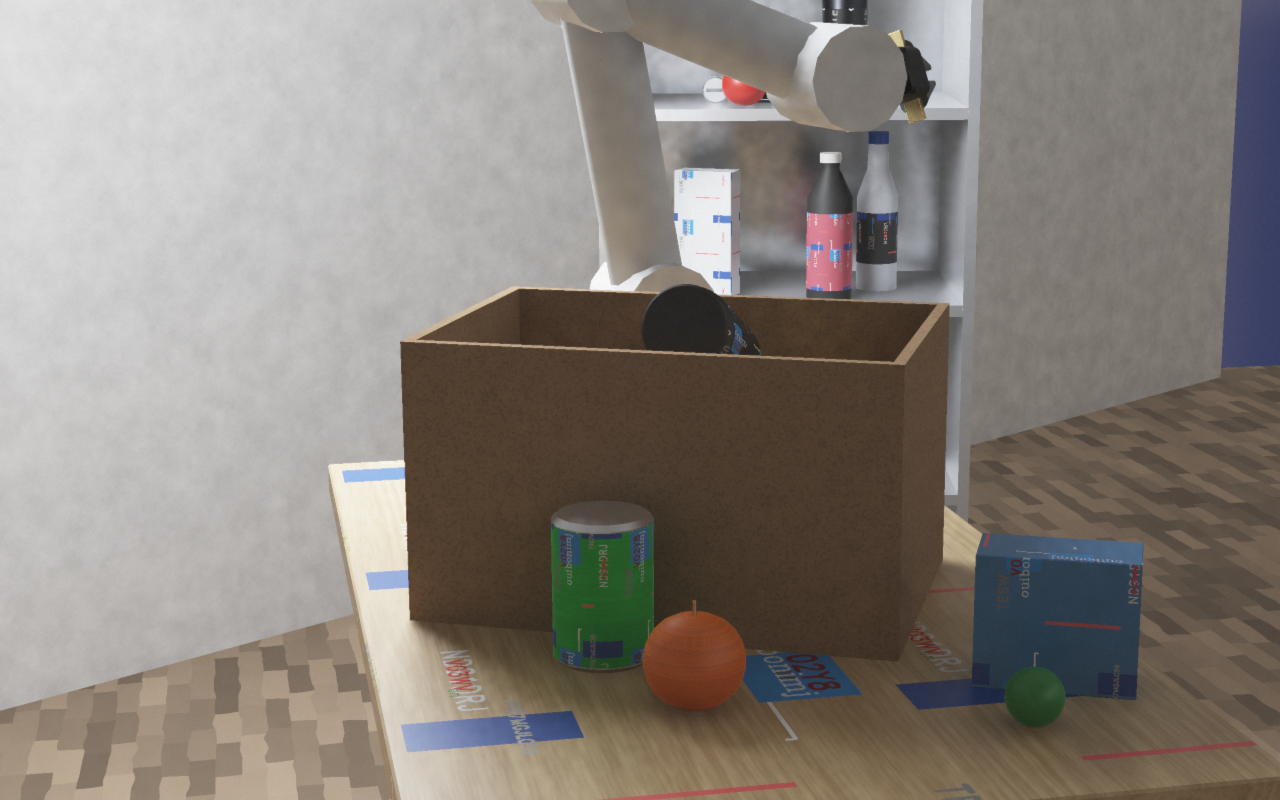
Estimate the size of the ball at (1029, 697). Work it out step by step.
Physical size ≈ 3.9 cm
Opposite edges: (1005, 697), (1065, 697)
Size in the image = 1065 - 1005 = 60 px
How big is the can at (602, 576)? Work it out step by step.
Physical size ≈ 12.3 cm
Opposite edges: (602, 501), (602, 672)
Size in the image = 672 - 501 = 171 px
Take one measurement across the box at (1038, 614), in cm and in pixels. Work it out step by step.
Physical size ≈ 11.2 cm
Opposite edges: (974, 611), (1139, 621)
Size in the image = √((1139 - 974)² + (621 - 611)²) = 165 px
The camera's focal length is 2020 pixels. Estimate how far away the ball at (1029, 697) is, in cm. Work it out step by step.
Distance = focal length × physical size / size in the image = 2020 × 3.9 / 60 = 131.3 cm
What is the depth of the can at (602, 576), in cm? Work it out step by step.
Distance = focal length × physical size / size in the image = 2020 × 12.3 / 171 = 145.3 cm
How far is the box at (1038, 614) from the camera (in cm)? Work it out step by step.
Distance = focal length × physical size / size in the image = 2020 × 11.2 / 165 = 137.1 cm
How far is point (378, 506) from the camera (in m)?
1.888
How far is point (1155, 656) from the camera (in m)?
3.901
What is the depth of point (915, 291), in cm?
297.0
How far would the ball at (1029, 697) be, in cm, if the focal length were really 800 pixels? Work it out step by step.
Distance = focal length × physical size / size in the image = 800 × 3.9 / 60 = 52.0 cm
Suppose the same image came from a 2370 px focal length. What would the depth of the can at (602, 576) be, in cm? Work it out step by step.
Distance = focal length × physical size / size in the image = 2370 × 12.3 / 171 = 170.5 cm
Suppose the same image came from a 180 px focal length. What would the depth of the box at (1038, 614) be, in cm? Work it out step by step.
Distance = focal length × physical size / size in the image = 180 × 11.2 / 165 = 12.2 cm
